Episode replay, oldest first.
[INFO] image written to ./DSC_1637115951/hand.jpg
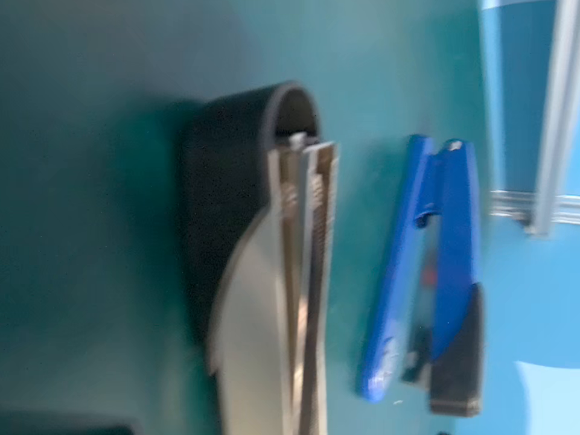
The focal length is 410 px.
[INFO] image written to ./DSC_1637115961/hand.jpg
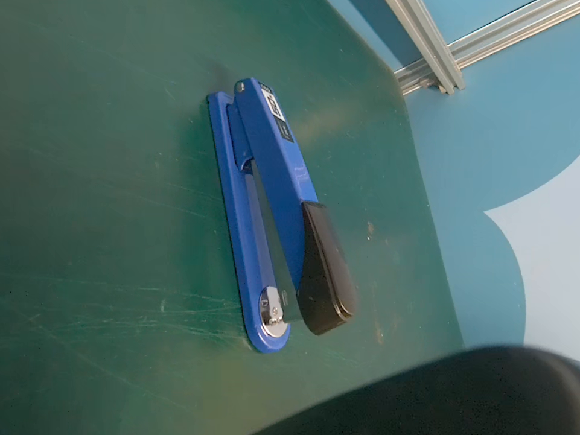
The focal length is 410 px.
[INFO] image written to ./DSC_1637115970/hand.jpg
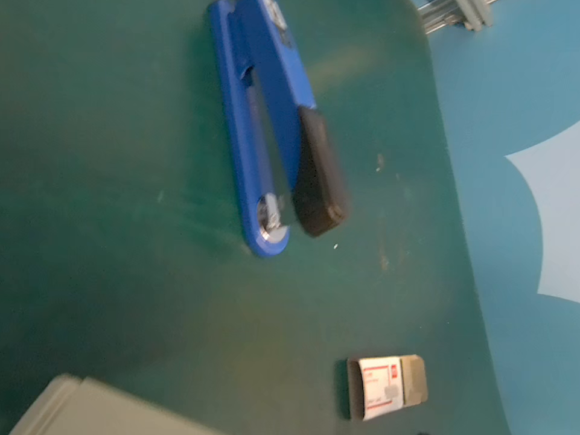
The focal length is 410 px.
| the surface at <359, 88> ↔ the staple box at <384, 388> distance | 0.26 m. |
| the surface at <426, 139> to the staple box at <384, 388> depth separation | 0.24 m. |
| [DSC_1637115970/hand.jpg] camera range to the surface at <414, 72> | 0.57 m. |
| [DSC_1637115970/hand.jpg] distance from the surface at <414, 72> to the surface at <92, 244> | 0.52 m. |
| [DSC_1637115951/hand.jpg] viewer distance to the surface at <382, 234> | 0.22 m. |
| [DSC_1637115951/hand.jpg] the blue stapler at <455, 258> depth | 0.22 m. |
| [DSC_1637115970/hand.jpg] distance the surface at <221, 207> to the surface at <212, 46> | 0.09 m. |
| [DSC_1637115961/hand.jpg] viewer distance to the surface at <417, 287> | 0.50 m. |
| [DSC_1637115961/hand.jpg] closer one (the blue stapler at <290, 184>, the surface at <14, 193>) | The surface at <14, 193>. |
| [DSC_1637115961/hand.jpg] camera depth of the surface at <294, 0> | 0.40 m. |
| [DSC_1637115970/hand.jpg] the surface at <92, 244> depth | 0.17 m. |
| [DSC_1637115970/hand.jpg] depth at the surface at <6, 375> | 0.14 m. |
